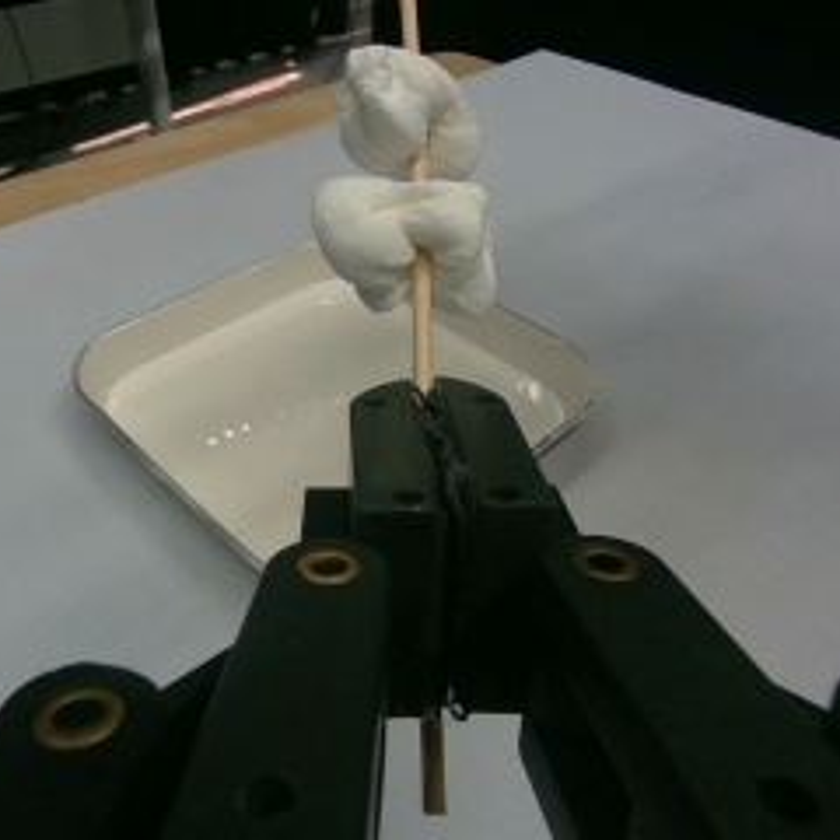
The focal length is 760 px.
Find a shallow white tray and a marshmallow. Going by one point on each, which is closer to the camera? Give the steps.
Shallow white tray: pixel (222, 379), depth ≈ 29.7 cm
Marshmallow: pixel (383, 218), depth ≈ 9.2 cm
Depths: 9.2 < 29.7
Closer: marshmallow
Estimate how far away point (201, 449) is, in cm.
26.9
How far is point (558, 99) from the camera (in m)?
0.526
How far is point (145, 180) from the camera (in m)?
0.471
